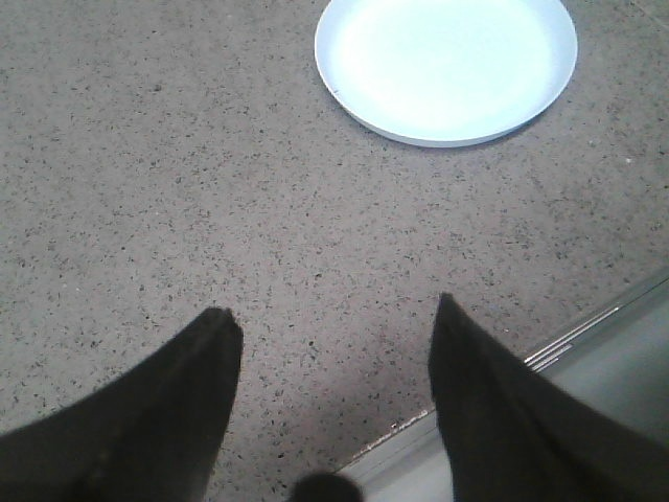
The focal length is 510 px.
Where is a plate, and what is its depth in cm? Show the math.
Pixel: (431, 72)
Opposite edges: (320, 73), (572, 73)
Size in the image = 572 - 320 = 252 px
Actual size ~ 17.1 cm
Depth = focal length * actual size / size in the image = 510 * 17.1 / 252 = 34.6 cm
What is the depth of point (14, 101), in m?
0.400
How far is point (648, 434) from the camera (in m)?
0.250
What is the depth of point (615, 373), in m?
0.267
